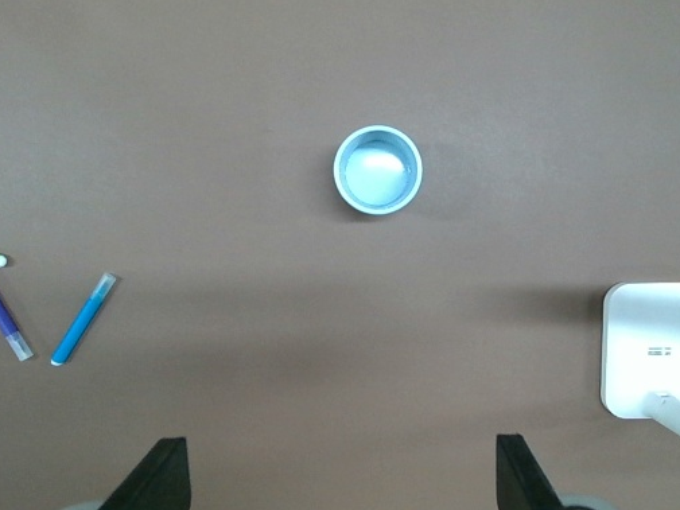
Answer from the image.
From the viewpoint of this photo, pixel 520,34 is 0.60m away.
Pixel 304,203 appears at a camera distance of 0.64m.
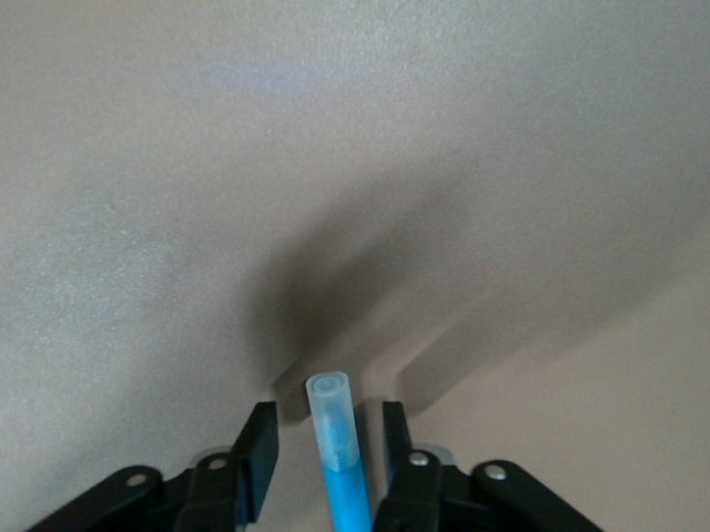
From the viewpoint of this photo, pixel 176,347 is 0.16m away.
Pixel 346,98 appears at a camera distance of 0.13m.
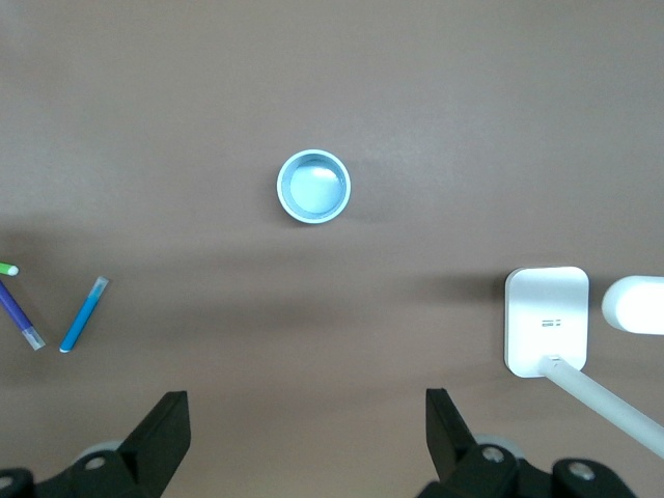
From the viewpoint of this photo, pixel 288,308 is 0.62m away.
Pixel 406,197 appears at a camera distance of 0.59m.
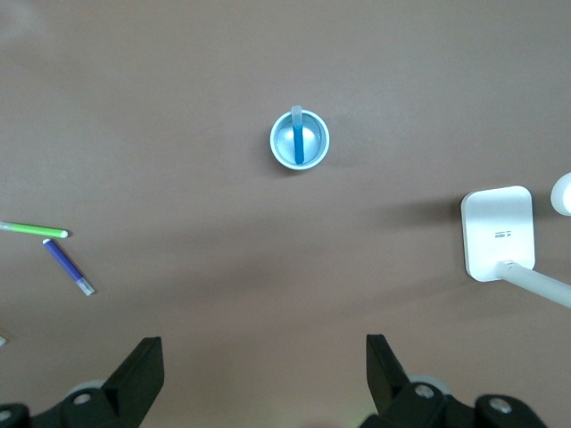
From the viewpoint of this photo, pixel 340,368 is 0.68m away.
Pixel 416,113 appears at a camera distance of 0.61m.
